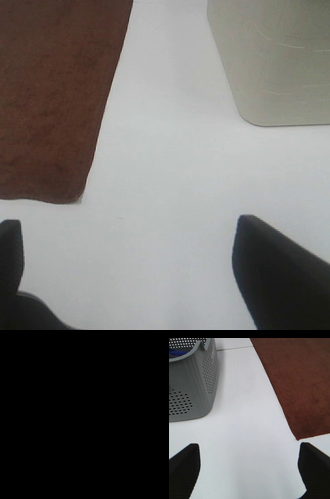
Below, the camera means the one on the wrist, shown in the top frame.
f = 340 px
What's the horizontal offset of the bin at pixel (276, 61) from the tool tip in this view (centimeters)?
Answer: Around 16.9 cm right.
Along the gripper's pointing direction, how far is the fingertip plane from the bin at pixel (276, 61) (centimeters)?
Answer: 28.2 cm forward.
